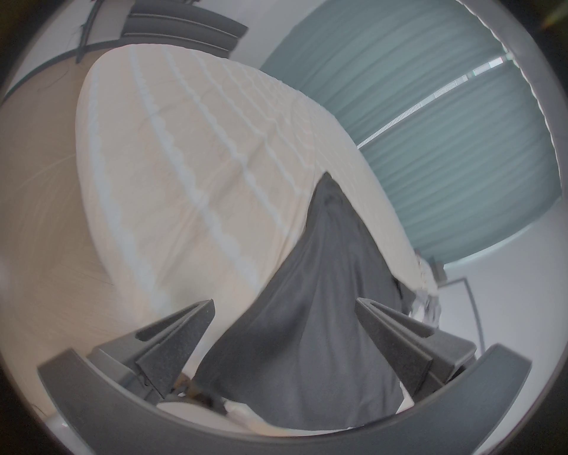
Prompt: Depth estimate for the point at (x=362, y=334), please. [inches]
Response: 8.2

Prompt: Has the point at (x=406, y=226) got more than 100 inches of space between it and the camera?
Response: no

Prompt: What's the range from the camera to the point at (x=346, y=161) (inches)?
Response: 22.1

Prompt: What distance separates the point at (x=263, y=129) from the camera (inches)?
Response: 9.9

Prompt: is the point at (x=422, y=230) behind the point at (x=210, y=165) depth-wise
Response: yes

Prompt: depth from camera for the point at (x=295, y=160)
[inches]
Response: 10.9

